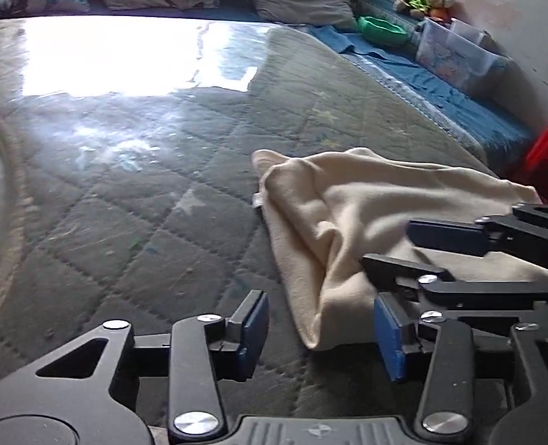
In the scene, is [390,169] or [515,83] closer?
[390,169]

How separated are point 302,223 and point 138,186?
104 mm

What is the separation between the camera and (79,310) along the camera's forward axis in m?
0.177

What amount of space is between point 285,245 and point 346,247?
38mm

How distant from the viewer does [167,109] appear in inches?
13.31

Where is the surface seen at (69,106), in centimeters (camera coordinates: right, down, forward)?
(-16.7, -9.0, 30.2)

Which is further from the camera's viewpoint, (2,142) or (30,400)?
(2,142)

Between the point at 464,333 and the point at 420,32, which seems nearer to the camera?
the point at 464,333

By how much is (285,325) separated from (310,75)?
370 millimetres

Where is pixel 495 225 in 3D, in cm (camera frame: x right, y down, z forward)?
(11.6, 0.3, 20.1)

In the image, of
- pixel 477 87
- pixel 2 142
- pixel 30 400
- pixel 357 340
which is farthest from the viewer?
pixel 477 87

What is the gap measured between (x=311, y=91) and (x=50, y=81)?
27.5 cm

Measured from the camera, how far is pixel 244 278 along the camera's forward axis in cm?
22.4

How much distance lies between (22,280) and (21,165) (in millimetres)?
96

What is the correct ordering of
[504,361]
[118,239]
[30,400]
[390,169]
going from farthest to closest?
[390,169], [118,239], [504,361], [30,400]

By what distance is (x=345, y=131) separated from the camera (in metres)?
0.398

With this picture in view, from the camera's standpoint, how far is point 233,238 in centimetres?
24.6

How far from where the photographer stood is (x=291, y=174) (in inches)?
10.41

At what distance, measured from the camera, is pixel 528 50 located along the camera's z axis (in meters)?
1.643

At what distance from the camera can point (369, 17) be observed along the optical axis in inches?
80.33

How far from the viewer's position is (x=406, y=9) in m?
2.052

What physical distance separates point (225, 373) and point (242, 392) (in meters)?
0.080

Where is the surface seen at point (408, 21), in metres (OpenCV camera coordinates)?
(0.710, -1.086, 2.010)
